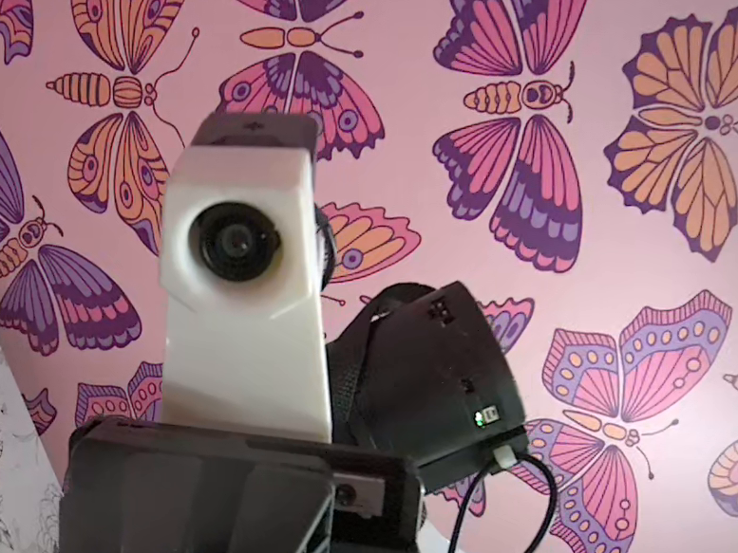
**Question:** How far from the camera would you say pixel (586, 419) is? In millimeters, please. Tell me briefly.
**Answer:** Seen from the camera, pixel (586, 419) lies at a depth of 755 millimeters.

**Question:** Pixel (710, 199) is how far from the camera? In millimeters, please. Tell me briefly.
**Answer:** Looking through the camera, pixel (710, 199) is about 745 millimeters away.

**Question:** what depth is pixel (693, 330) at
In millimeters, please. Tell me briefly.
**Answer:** Pixel (693, 330) is at a depth of 755 millimeters.

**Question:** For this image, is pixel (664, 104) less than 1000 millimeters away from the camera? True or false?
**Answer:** True.

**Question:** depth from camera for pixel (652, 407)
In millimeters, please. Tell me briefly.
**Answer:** Pixel (652, 407) sits 759 millimeters from the camera.

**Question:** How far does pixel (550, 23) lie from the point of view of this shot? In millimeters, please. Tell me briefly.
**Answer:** From the lens, pixel (550, 23) is about 717 millimeters away.

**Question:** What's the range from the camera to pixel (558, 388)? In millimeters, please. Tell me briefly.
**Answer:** Along the camera's viewing axis, pixel (558, 388) is 749 millimeters out.

